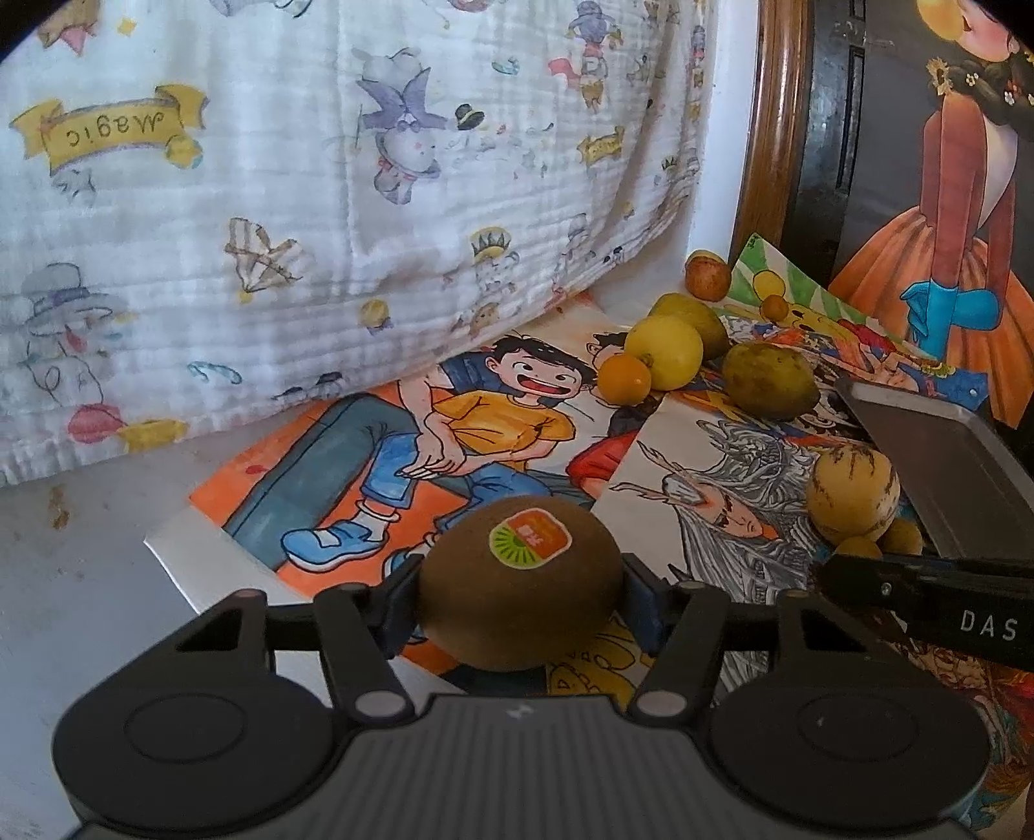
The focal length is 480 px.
Query: Turn this photo 90° to the right: does the orange skirt end up above or below the small orange near (622, 380)?
Result: below
Query: If the orange skirt started tipping sideways toward the small orange near (622, 380), which side of the orange skirt, right or left as the camera sees it, would need a brace?
Result: left
Query: With focus locked on the small orange near (622, 380), does the orange skirt sit behind the focus or in front of the focus?
Result: behind the focus
